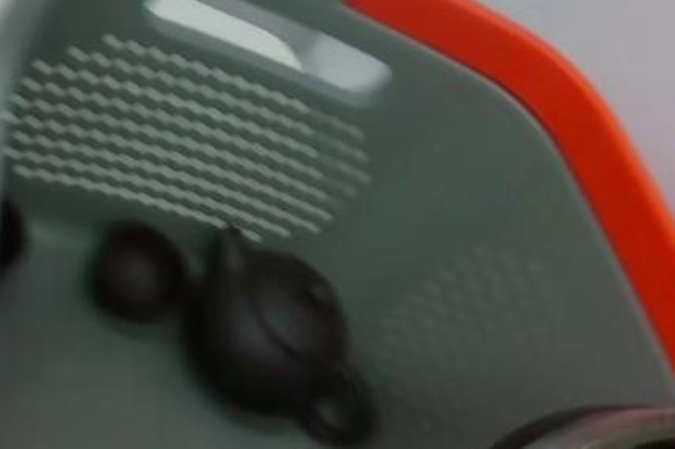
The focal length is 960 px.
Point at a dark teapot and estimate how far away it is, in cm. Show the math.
Position in the image: (264, 329)
Edges: (261, 411), (320, 274)
Size in pixels = √((320 − 261)² + (411 − 274)²) = 149 px
True size ≈ 6.5 cm
Depth = focal length × true size ÷ size in pixels = 960 × 6.5 ÷ 149 = 41.9 cm
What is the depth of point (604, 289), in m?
0.360
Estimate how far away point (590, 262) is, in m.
0.368
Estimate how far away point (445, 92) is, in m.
0.405
